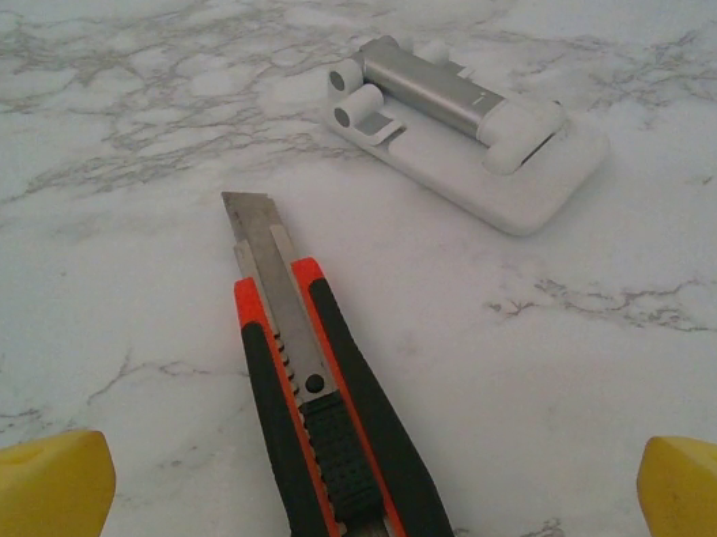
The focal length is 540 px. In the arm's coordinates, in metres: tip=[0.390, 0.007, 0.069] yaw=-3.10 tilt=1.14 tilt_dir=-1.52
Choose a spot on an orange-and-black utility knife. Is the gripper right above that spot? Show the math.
Orange-and-black utility knife: at (332, 430)
Going straight down, the gripper lands at: (380, 526)
Gap right in the picture ≈ -0.012 m
Gap up in the picture ≈ 0.023 m
Picture right, in the arm's axes = (cos(yaw), sin(yaw)) = (cos(-3.10), sin(-3.10)) = (-0.999, -0.042)
Picture up, in the arm's axes = (-sin(yaw), cos(yaw)) = (0.042, -0.999)
Move = gap right × picture right + gap up × picture up = -0.012 × (-0.999, -0.042) + 0.023 × (0.042, -0.999) = (0.013, -0.022) m
Target = tip + move = (0.390, 0.007) + (0.013, -0.022) = (0.403, -0.015) m
Length of the move = √(0.013² + (-0.022)²) = 0.026 m
Lined up (within 0.02 m)? 0.026 ≥ 0.02, so no
